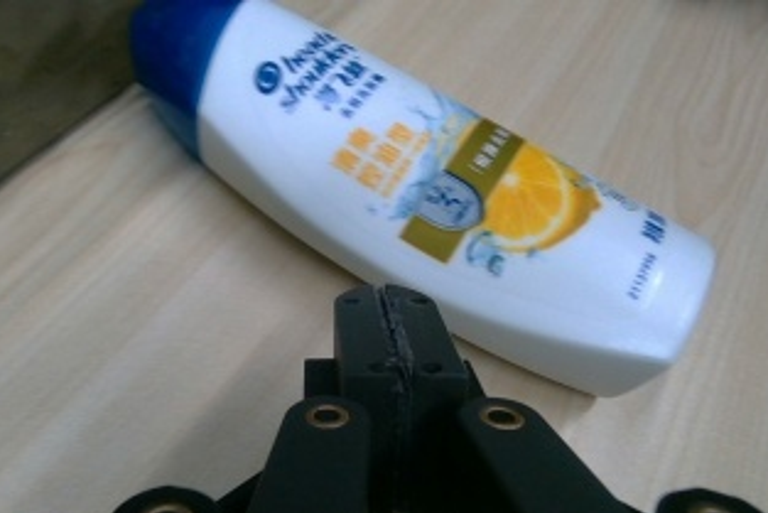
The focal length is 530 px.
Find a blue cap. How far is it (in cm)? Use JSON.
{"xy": [170, 30], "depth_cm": 15.0}
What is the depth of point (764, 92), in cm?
24.1
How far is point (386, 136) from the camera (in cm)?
14.1
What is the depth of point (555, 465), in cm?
6.2
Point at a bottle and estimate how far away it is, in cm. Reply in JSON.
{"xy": [565, 276], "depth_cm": 12.8}
